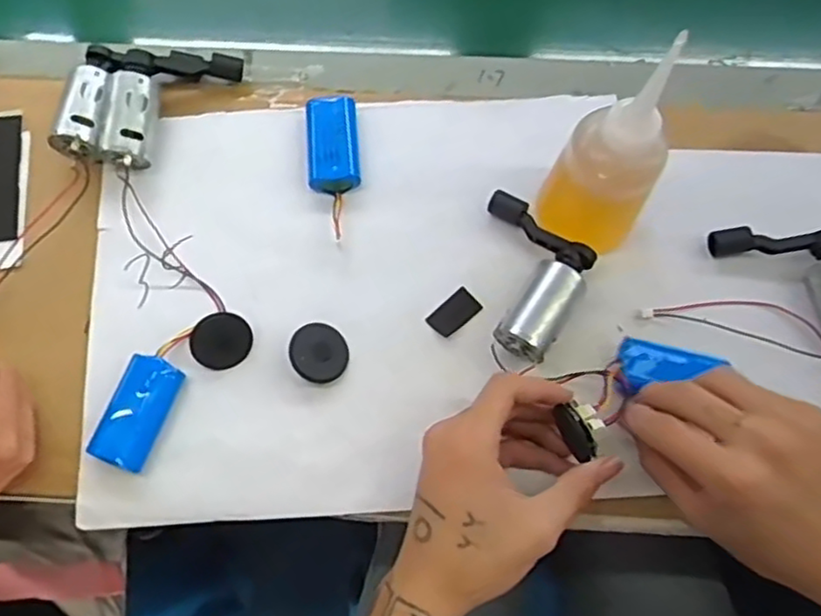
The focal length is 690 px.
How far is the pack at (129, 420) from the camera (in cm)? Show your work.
Opposite edges: (163, 358), (111, 464)
Actual size ≈ 7.3 cm
Apparent size = √((163 − 111)² + (464 − 358)²) = 118 px
Depth = focal length × actual size / apparent size = 690 × 7.3 / 118 = 42.7 cm
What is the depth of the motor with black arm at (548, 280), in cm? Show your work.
Opposite edges: (524, 201), (525, 360)
Actual size ≈ 10.2 cm
Apparent size = √((525 − 524)² + (360 − 201)²) = 159 px
Depth = focal length × actual size / apparent size = 690 × 10.2 / 159 = 44.3 cm
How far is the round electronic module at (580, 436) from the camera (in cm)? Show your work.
Opposite edges: (569, 402), (595, 458)
Actual size ≈ 3.6 cm
Apparent size = √((595 − 569)² + (458 − 402)²) = 62 px
Depth = focal length × actual size / apparent size = 690 × 3.6 / 62 = 40.1 cm
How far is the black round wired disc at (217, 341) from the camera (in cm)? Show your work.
Opposite edges: (188, 340), (253, 340)
Actual size ≈ 4.1 cm
Apparent size = 253 − 188 = 65 px
Depth = focal length × actual size / apparent size = 690 × 4.1 / 65 = 43.5 cm
